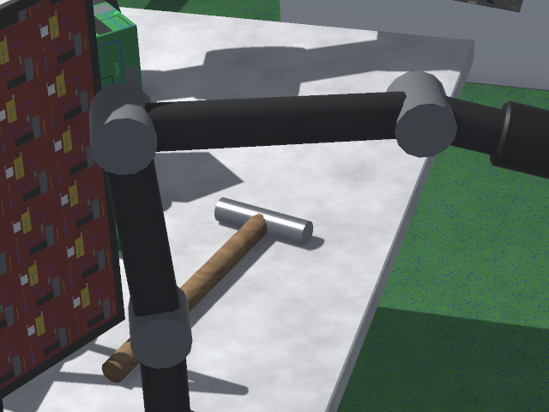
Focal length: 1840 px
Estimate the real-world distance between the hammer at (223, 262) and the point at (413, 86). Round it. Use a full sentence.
A straight line from the hammer at (223, 262) to the point at (413, 86) would be 42 centimetres long.

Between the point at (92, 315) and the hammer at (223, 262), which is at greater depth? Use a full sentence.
When the point at (92, 315) and the hammer at (223, 262) are compared by camera distance, the farther is the hammer at (223, 262).

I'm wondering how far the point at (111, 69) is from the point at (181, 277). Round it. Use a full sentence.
The distance from the point at (181, 277) to the point at (111, 69) is 25 centimetres.

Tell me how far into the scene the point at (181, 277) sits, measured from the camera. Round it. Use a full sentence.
From the lens, the point at (181, 277) is about 196 centimetres away.

